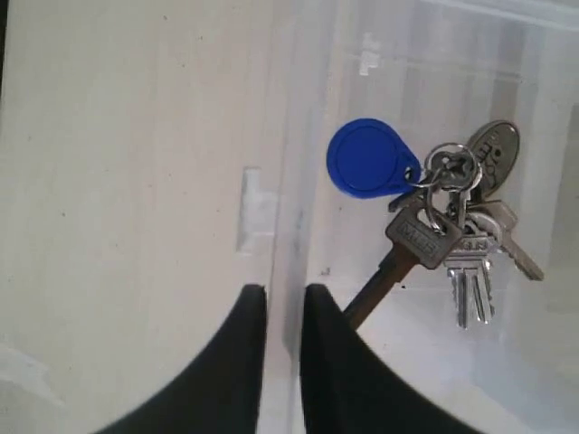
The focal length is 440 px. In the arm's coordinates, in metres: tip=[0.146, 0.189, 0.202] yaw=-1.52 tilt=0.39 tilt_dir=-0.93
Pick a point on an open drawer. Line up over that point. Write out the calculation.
Open drawer: at (281, 108)
Where the gripper would land: (188, 202)
Gap right in the picture ≈ 0.065 m
Gap up in the picture ≈ 0.067 m
Picture right, in the arm's axes = (cos(yaw), sin(yaw)) = (cos(-1.52), sin(-1.52)) = (0.051, -0.999)
Picture up, in the arm's axes = (-sin(yaw), cos(yaw)) = (0.999, 0.051)
Move = gap right × picture right + gap up × picture up = 0.065 × (0.051, -0.999) + 0.067 × (0.999, 0.051) = (0.070, -0.062) m
Target = tip + move = (0.146, 0.189) + (0.070, -0.062) = (0.216, 0.127) m
Length of the move = √(0.070² + (-0.062)²) = 0.094 m
Lined up to begin with (within 0.02 m)? 0.094 ≥ 0.02, so no
